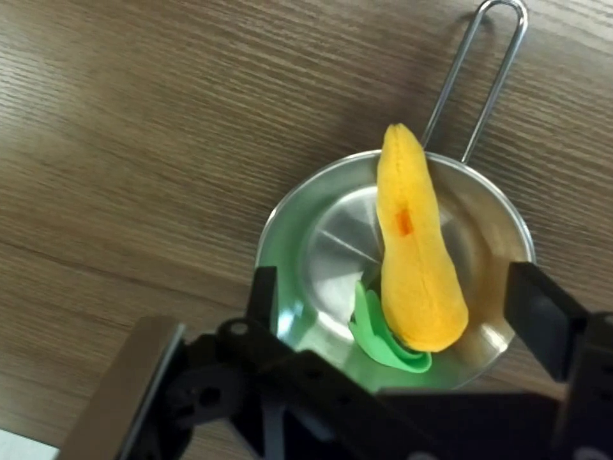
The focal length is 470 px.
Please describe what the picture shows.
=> A black robotic gripper is positioned over a shiny metal pan on a brown wood-grain surface, with an elongated yellow-orange object and a bright green object inside the pan.
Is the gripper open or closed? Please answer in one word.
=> Open
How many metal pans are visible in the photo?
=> One pan
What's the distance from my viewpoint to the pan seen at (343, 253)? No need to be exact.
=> ~25cm
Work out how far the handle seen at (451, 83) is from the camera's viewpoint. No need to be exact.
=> ~21cm
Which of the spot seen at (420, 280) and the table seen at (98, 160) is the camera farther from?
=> The table
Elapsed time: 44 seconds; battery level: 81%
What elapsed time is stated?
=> 44 seconds
